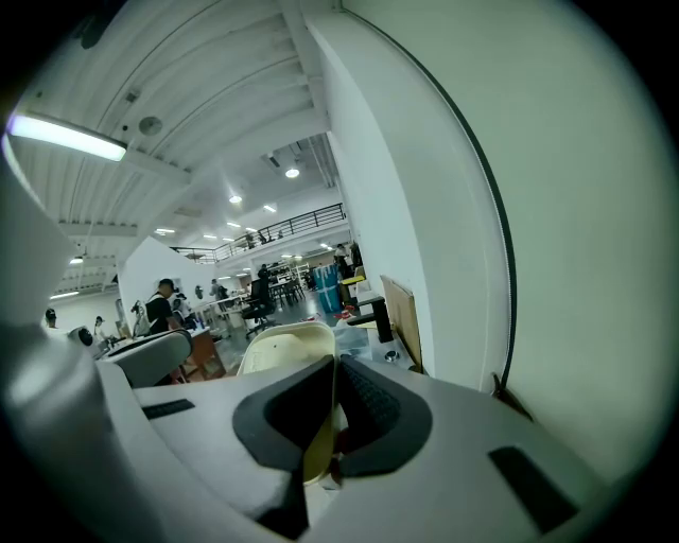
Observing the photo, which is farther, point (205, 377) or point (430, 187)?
point (205, 377)

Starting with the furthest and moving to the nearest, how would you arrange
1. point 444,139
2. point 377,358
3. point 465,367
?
point 377,358
point 465,367
point 444,139

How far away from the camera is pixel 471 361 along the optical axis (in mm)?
324

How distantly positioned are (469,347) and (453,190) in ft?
1.271

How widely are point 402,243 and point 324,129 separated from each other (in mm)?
1916

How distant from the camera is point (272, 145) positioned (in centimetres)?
149.4

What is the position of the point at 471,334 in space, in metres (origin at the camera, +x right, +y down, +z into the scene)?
(0.329, 0.155, 0.317)

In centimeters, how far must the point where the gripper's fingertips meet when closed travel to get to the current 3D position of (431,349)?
36.6

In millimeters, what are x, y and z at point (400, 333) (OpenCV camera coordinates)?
(274, 275, 671)

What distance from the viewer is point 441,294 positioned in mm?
316

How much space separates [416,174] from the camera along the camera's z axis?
0.981 ft

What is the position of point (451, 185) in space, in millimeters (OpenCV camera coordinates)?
(254, -201, 294)

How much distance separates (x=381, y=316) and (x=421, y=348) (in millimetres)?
193

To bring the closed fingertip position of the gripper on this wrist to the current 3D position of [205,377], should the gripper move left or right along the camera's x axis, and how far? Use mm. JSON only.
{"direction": "left", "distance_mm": 1816}

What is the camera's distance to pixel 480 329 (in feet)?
1.029

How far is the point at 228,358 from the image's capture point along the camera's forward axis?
79.88 inches

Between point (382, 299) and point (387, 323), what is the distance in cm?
10.3

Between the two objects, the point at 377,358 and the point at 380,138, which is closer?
the point at 380,138

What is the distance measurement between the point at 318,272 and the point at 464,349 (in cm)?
277.4

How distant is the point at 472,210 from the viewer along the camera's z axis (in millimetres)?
294

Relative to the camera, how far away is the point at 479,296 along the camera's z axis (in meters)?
0.308

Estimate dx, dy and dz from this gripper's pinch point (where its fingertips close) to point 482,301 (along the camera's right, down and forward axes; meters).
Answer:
(0.351, 0.017, 0.201)

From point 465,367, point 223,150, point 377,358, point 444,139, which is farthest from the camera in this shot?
point 223,150

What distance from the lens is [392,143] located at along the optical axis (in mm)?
297

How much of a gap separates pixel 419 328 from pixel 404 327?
0.469ft

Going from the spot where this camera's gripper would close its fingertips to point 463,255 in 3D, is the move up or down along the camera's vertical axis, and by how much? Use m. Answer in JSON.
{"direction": "up", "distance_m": 0.093}
